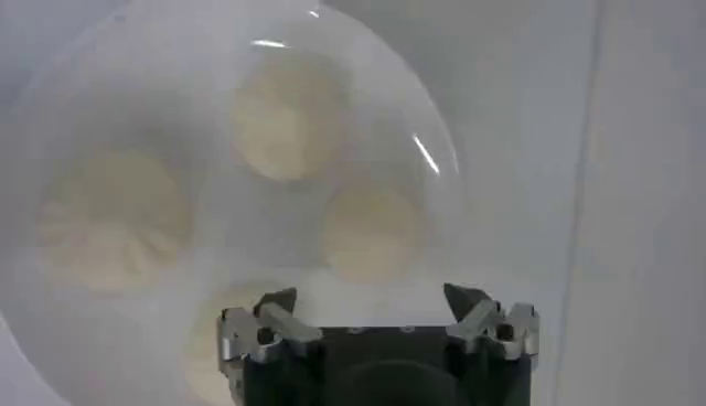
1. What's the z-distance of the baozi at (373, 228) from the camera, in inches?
11.7 inches
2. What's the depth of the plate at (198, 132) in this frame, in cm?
24.3 centimetres
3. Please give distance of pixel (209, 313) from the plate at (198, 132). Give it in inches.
4.9 inches
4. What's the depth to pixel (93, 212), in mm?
220 millimetres
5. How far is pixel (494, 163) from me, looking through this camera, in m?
0.350 metres
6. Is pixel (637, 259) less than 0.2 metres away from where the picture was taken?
No
